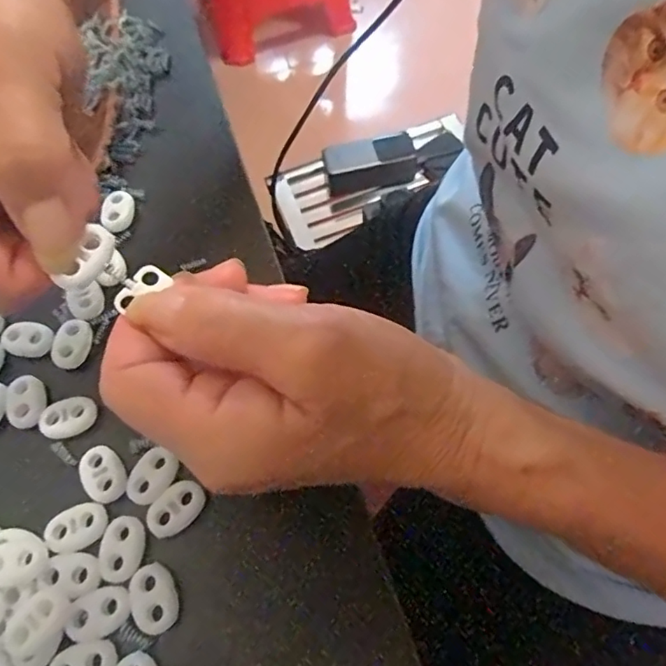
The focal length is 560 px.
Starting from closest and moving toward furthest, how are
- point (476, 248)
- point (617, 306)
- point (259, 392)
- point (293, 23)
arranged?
1. point (259, 392)
2. point (617, 306)
3. point (476, 248)
4. point (293, 23)

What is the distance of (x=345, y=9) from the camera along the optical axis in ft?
4.771

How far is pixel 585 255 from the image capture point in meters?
0.202

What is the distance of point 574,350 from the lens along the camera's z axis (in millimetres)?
249

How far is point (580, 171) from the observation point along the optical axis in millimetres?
189

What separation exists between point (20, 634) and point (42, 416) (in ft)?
0.260

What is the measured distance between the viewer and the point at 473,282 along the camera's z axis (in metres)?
0.306

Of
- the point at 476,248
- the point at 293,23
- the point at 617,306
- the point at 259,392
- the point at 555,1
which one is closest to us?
the point at 259,392

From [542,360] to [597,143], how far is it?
11.8 cm

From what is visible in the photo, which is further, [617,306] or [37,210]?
[617,306]

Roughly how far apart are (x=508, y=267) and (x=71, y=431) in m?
0.204

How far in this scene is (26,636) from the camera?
185mm

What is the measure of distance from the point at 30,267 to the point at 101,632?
0.125 metres

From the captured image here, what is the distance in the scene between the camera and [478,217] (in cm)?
30.8

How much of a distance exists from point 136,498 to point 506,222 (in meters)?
0.199

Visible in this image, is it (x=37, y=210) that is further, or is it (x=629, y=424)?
(x=629, y=424)

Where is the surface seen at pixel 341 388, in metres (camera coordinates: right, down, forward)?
(0.002, 0.015, 0.153)

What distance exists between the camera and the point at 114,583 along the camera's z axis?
0.653 feet

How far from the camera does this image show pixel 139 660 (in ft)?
0.614

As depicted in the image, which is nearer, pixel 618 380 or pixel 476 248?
pixel 618 380

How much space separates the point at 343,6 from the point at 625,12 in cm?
149.3

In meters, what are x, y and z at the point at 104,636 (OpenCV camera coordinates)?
(-0.078, 0.104, 0.191)

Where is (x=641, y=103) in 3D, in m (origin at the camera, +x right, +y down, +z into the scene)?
(0.092, -0.069, 0.167)
